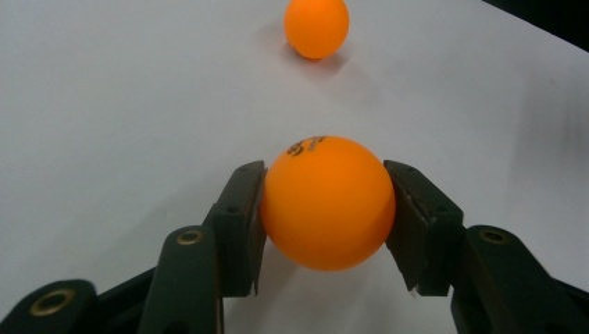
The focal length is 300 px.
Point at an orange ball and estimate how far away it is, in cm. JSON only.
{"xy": [328, 198], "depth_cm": 6.5}
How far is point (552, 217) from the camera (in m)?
0.16
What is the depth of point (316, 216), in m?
0.07
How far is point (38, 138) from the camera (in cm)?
13.1
